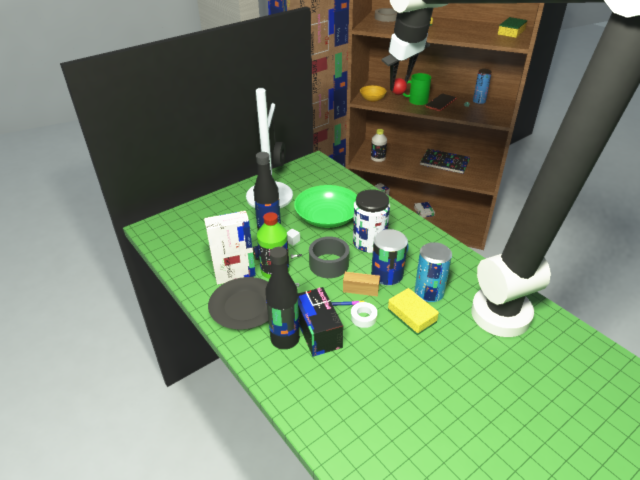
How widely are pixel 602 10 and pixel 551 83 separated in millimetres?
1653

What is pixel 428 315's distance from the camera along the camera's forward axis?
3.529ft

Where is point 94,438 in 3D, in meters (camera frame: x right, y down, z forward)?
(-0.731, 0.643, 1.707)

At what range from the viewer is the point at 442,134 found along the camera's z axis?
242.6 centimetres

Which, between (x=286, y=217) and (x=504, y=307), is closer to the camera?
(x=504, y=307)

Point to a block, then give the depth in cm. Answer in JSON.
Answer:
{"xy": [361, 284], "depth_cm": 114.9}

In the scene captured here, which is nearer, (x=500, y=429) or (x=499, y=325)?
(x=500, y=429)

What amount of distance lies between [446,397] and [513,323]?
0.711 ft

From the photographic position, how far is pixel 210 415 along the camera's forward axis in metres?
1.77

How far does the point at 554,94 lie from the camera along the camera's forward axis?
12.141 feet

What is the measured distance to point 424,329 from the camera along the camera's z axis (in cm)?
108.2

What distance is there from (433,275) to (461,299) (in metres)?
0.11

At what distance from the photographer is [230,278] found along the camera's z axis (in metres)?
1.20

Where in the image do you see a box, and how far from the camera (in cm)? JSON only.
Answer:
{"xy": [319, 322], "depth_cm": 101.6}

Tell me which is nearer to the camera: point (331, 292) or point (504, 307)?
point (504, 307)

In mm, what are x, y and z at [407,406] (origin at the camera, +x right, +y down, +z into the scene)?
(158, 300, 950)

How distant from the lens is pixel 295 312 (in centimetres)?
100.4

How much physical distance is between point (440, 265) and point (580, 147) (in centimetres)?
38.2

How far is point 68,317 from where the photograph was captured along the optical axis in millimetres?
2117
